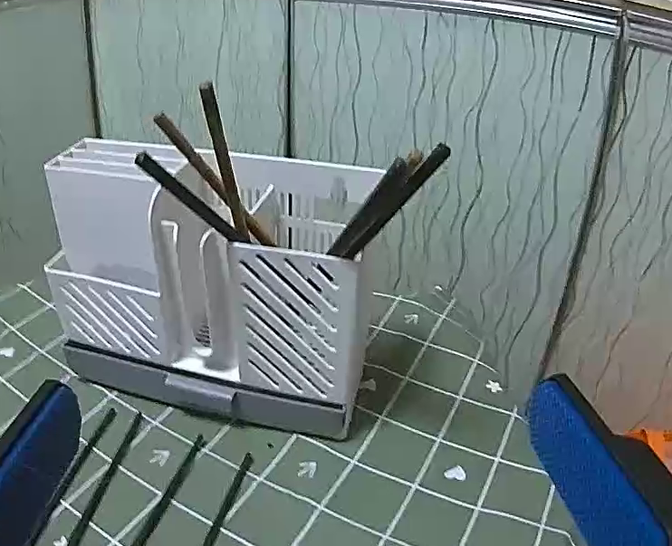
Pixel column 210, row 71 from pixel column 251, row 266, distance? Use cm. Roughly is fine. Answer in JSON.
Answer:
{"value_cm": 61}
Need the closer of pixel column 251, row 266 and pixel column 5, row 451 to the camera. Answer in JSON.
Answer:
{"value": "pixel column 5, row 451"}
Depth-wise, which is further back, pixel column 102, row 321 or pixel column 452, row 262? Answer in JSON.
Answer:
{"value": "pixel column 452, row 262"}
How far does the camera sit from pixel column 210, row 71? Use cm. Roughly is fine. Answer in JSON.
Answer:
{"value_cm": 83}
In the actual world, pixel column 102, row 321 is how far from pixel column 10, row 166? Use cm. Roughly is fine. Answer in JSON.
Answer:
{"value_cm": 66}
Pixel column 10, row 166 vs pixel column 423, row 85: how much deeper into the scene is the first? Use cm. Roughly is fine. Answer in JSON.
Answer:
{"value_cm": 17}
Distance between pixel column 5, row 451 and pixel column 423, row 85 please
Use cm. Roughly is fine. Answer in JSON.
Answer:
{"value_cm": 69}
